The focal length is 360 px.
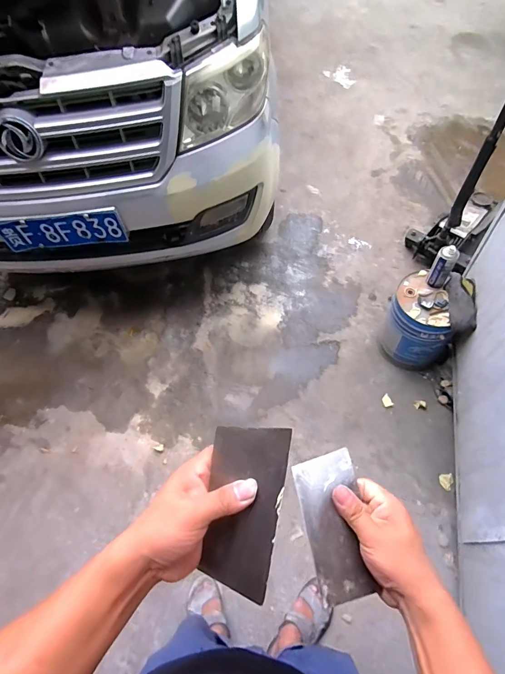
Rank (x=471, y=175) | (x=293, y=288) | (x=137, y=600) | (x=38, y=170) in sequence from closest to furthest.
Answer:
(x=137, y=600)
(x=38, y=170)
(x=471, y=175)
(x=293, y=288)

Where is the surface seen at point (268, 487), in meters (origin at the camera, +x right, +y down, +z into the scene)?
(0.014, 0.128, 0.310)

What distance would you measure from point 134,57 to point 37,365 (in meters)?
1.462

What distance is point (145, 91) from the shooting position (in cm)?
112.6

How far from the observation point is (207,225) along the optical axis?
1.484 metres

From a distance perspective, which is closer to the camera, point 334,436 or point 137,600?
point 137,600

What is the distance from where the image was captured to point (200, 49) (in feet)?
3.541

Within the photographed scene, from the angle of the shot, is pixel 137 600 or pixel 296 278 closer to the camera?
pixel 137 600

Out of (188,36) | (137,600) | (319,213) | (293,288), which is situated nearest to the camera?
(137,600)

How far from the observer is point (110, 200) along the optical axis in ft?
4.268

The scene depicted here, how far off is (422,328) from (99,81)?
1.339m

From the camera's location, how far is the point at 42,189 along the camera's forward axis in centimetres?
129.5

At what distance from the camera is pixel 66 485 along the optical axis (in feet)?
4.813

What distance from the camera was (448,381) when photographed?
5.103ft

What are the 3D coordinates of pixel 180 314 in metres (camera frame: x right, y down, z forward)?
(-0.385, -0.117, 1.934)

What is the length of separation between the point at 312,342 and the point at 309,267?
480 millimetres

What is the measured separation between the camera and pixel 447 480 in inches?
56.83

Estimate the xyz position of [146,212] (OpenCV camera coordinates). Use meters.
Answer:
(-0.396, -0.463, 1.358)

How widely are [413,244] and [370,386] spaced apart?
91.2cm

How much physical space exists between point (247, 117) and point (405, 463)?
4.704 feet

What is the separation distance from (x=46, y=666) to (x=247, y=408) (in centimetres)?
135.5

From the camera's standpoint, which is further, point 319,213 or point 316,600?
point 319,213

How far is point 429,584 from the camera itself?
13.26 inches
